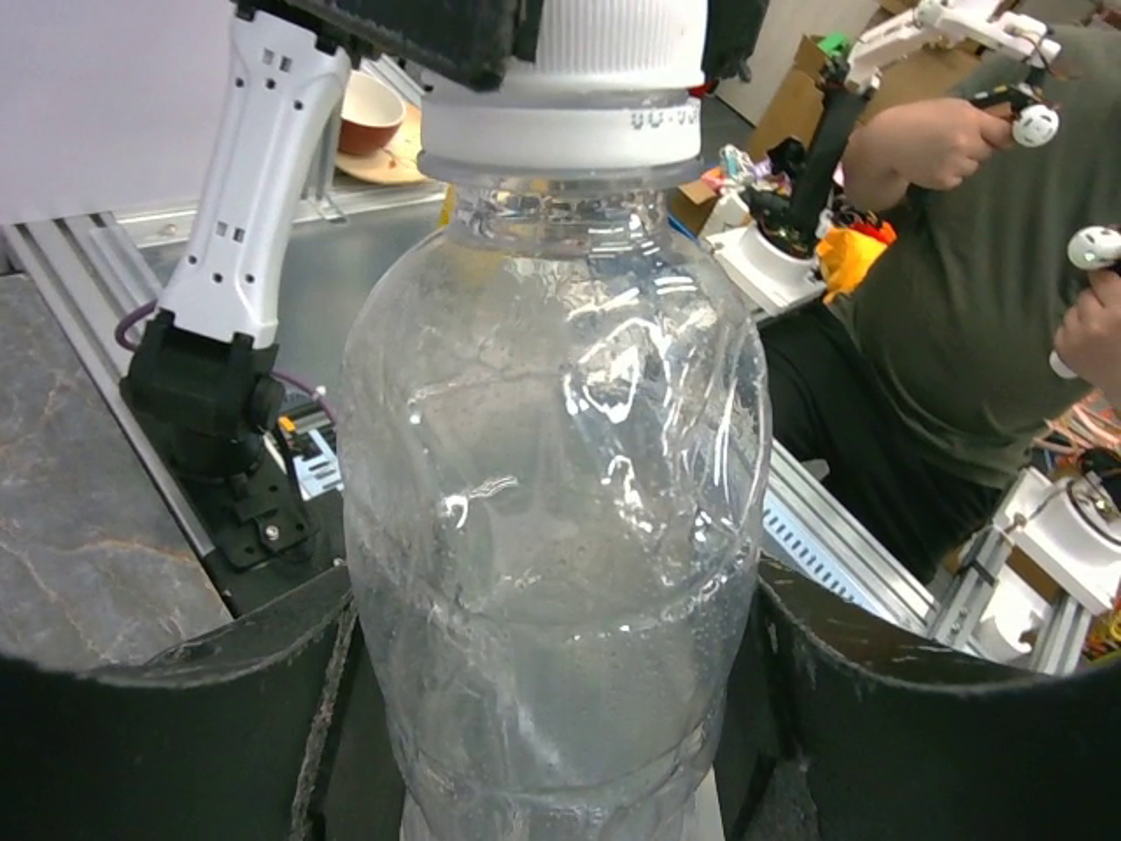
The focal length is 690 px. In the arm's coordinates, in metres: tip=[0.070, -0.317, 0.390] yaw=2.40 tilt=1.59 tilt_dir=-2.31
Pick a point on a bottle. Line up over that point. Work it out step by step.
Bottle: pixel (554, 438)
Where the gripper would land: (371, 835)
Offset right in the picture ≈ -0.019 m (measured in the arm's xy plane; from this camera angle, the point appears right of the landing spot)
Offset up in the picture ≈ -0.030 m (measured in the arm's xy plane; from this camera angle, the point appears above the landing spot)
Picture right, in the arm's axes = (cos(yaw), sin(yaw)) = (cos(2.40), sin(2.40)) = (-0.737, 0.675)
Picture up, in the arm's axes = (-sin(yaw), cos(yaw)) = (-0.675, -0.737)
Move = offset right * picture right + offset up * picture up = -0.019 * (-0.737, 0.675) + (-0.030) * (-0.675, -0.737) = (0.034, 0.009) m
New position = tip + move = (0.070, -0.317) + (0.034, 0.009) = (0.104, -0.308) m
Distance to move = sqrt(0.034^2 + 0.009^2) = 0.035 m
Lined up before the move (within 0.02 m)? 0.035 >= 0.02, so no
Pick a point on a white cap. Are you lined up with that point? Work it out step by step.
White cap: pixel (557, 114)
Where the gripper would land: (371, 835)
Offset right in the picture ≈ -0.029 m (measured in the arm's xy plane; from this camera angle, the point appears right of the landing spot)
Offset up in the picture ≈ -0.010 m (measured in the arm's xy plane; from this camera angle, the point appears above the landing spot)
Picture right, in the arm's axes = (cos(yaw), sin(yaw)) = (cos(2.40), sin(2.40)) = (-0.737, 0.675)
Picture up, in the arm's axes = (-sin(yaw), cos(yaw)) = (-0.675, -0.737)
Move = offset right * picture right + offset up * picture up = -0.029 * (-0.737, 0.675) + (-0.010) * (-0.675, -0.737) = (0.028, -0.012) m
New position = tip + move = (0.070, -0.317) + (0.028, -0.012) = (0.098, -0.329) m
Distance to move = sqrt(0.028^2 + (-0.012)^2) = 0.030 m
Lined up (within 0.02 m)? 0.030 >= 0.02, so no
